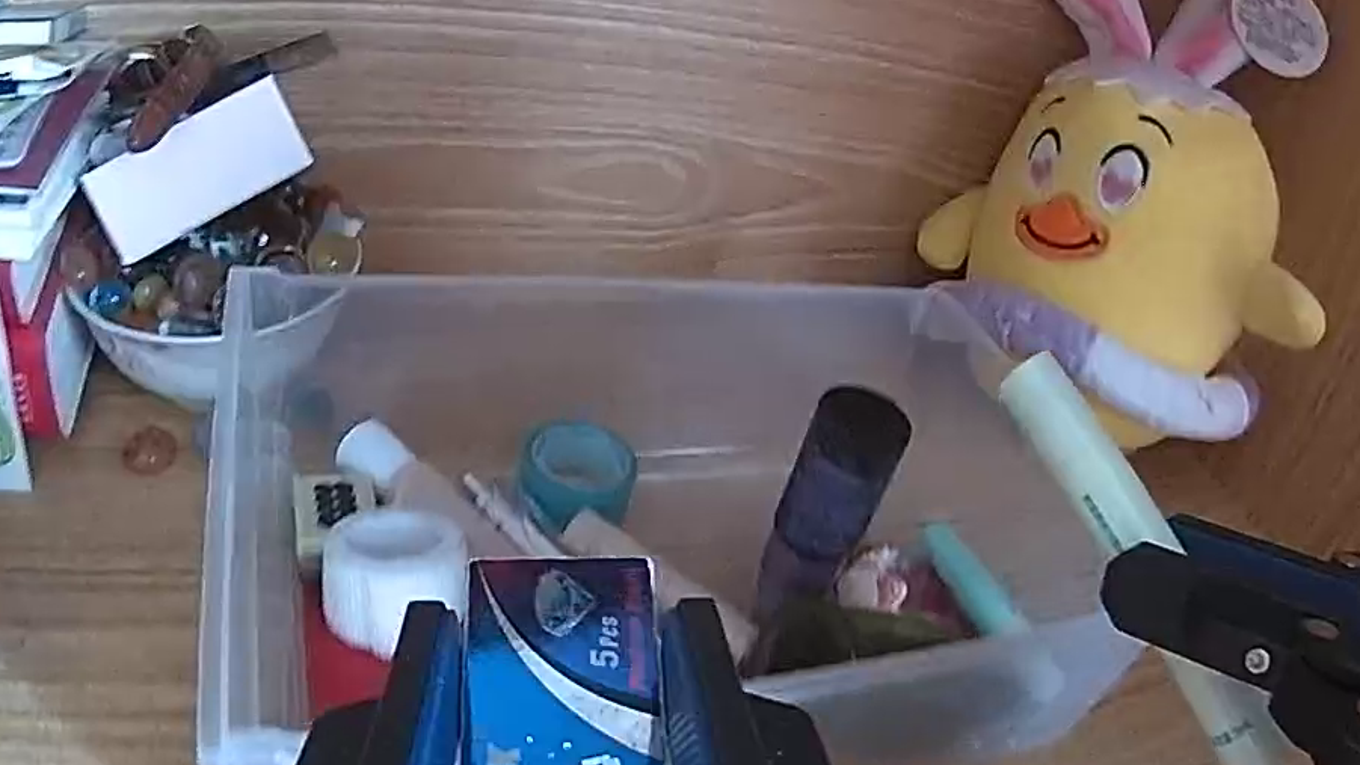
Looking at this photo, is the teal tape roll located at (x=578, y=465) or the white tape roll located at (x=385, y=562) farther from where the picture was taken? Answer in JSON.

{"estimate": "teal tape roll"}

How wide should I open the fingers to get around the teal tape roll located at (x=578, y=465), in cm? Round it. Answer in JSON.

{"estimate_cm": 4}

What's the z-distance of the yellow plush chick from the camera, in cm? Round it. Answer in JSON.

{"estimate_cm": 32}

